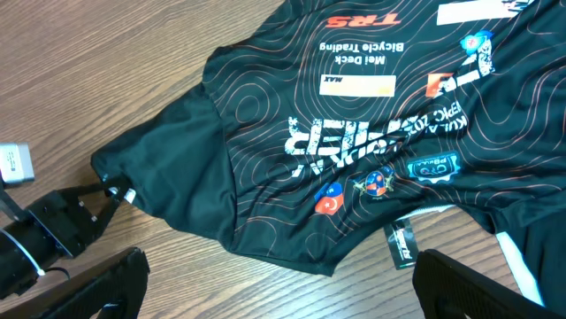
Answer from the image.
> Would shifting the gripper slightly rightward, as seen by the camera, bring it nearer to the small white label @ (339, 85)?
[a] no [b] yes
b
> If grasping right here misses the small white label @ (339, 85), should the retry be further to the right or left in the camera view?
[a] right [b] left
a
